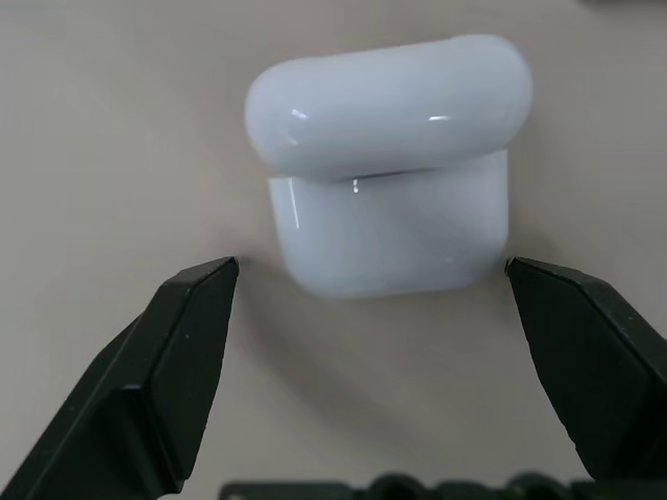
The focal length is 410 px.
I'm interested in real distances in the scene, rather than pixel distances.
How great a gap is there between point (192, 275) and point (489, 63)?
6.5 cm

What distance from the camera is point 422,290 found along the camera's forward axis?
0.09 meters

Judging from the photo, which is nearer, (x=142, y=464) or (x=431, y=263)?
(x=142, y=464)

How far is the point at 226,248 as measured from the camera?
0.10 meters

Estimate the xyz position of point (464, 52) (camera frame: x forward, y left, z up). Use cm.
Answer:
(6.6, -2.1, 3.2)

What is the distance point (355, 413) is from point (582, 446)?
0.05 m

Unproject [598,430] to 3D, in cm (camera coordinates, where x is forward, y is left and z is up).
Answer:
(6.8, -4.4, -3.0)

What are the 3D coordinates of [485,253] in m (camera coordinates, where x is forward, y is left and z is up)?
(0.085, -0.031, 0.000)

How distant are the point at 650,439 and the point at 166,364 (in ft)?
0.24

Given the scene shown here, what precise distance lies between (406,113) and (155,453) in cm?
6.7

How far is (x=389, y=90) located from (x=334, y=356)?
0.208 feet

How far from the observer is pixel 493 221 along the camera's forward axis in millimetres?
83

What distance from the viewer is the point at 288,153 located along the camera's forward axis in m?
0.07

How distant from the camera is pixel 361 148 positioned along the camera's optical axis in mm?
69

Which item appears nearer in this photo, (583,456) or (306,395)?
(583,456)

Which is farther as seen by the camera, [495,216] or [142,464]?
[495,216]

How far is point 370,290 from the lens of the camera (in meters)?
0.09

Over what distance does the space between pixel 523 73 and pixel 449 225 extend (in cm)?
3.0

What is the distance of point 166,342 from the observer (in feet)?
0.21

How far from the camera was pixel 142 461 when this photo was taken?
0.204 ft

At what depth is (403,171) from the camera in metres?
0.08
